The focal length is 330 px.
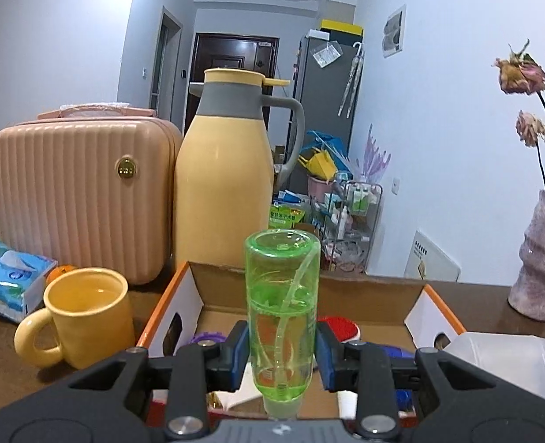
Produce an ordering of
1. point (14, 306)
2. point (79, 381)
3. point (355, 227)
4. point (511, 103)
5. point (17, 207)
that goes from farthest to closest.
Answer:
1. point (355, 227)
2. point (511, 103)
3. point (17, 207)
4. point (14, 306)
5. point (79, 381)

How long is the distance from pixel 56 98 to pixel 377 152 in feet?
8.65

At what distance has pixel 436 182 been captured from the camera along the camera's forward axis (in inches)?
53.54

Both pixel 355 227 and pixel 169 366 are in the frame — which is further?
pixel 355 227

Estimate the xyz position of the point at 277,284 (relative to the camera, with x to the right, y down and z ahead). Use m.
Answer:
(0.002, 0.024, 0.124)

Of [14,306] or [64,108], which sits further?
[64,108]

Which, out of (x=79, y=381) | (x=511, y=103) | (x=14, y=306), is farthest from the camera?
(x=511, y=103)

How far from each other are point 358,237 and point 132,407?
2.12 m

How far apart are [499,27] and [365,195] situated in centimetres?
123.9

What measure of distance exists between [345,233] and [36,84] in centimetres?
288.4

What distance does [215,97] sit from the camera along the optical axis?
39.3 cm

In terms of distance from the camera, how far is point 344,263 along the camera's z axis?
215.5 centimetres

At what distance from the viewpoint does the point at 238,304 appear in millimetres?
422

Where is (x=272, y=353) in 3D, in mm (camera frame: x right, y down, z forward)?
(0, 55, 131)

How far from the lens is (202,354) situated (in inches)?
3.65

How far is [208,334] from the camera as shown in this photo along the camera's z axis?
354mm

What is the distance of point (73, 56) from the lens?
7.028ft

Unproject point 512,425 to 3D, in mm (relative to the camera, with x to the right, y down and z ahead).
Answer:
(50, 41, 45)

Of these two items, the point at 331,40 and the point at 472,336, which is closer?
the point at 472,336

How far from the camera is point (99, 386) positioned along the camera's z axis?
7.5 centimetres

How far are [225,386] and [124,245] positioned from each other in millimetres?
372

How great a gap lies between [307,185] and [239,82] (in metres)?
2.59

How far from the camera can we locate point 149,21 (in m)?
2.54
